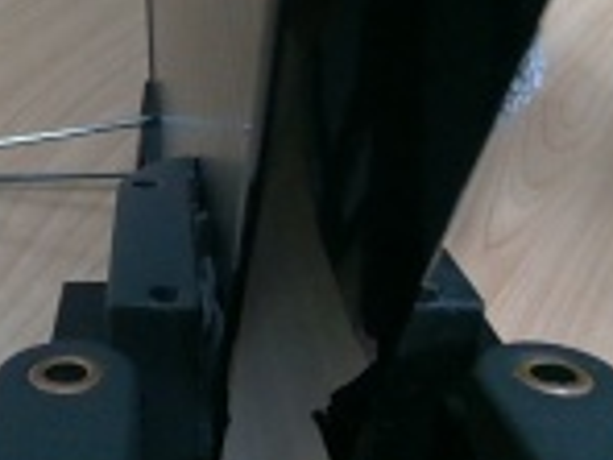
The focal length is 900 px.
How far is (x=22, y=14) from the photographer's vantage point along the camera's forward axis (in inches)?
12.09

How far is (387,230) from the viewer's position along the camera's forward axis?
0.204ft

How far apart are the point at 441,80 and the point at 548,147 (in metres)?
0.35

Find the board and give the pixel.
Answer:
[258, 350]

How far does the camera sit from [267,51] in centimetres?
5.7

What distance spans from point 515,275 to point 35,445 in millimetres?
289

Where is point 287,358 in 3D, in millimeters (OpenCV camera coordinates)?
(-2, 11, 75)

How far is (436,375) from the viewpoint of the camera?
85 mm

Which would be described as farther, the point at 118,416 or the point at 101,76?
the point at 101,76

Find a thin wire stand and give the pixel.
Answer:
[10, 151]

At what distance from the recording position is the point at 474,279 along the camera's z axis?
1.075 ft

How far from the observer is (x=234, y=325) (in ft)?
0.25

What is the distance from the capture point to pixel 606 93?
0.44 meters

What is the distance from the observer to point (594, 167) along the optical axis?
0.40 meters

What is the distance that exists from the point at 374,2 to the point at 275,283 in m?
0.03

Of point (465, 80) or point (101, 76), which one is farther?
point (101, 76)

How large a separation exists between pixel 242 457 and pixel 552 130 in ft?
1.11

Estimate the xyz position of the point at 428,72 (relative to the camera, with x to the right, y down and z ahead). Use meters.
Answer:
(0.007, -0.009, 0.053)
